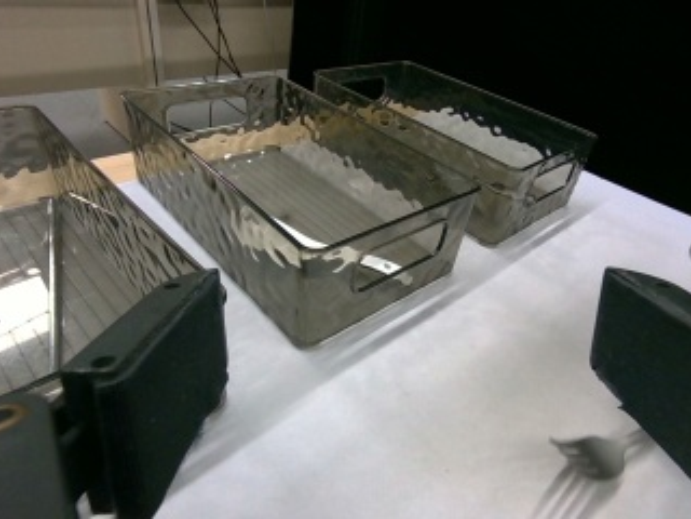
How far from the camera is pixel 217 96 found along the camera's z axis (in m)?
0.446

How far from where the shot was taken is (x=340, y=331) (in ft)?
0.997

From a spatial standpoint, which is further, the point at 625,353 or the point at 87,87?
the point at 87,87

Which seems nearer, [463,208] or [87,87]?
[463,208]

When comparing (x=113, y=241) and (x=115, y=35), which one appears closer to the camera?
(x=113, y=241)

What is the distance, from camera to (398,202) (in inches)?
15.65

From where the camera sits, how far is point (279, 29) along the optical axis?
1555mm

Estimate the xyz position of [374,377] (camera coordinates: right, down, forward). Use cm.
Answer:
(1.8, 7.0, 27.8)

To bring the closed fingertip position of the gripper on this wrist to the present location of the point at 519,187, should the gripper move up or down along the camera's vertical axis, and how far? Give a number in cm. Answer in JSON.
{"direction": "up", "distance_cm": 6.6}

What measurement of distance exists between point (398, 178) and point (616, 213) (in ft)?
0.871

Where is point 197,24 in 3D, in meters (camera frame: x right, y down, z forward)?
(-0.444, -0.708, 1.438)

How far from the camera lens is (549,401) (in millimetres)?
275

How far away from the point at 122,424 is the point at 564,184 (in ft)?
1.529

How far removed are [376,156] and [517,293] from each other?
16.2cm

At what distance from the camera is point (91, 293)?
0.308m

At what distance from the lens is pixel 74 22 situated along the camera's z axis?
4.265 ft

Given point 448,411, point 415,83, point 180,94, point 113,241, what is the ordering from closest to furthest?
point 448,411, point 113,241, point 180,94, point 415,83

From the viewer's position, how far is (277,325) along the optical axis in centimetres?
30.1

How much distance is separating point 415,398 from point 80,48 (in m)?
1.483

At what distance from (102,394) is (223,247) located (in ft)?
0.882

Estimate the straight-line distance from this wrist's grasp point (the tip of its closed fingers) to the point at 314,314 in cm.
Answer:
16.7

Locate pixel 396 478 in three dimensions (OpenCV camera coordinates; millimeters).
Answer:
(25, 108, 229)

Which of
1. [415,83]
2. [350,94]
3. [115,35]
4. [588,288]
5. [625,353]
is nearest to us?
[625,353]

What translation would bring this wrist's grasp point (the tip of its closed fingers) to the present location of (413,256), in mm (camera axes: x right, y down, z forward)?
(38, -10, 260)

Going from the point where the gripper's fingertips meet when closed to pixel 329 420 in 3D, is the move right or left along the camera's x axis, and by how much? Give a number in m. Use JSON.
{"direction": "left", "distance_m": 0.025}

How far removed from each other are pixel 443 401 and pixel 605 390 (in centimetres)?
10.9

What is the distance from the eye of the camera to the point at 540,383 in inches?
11.25
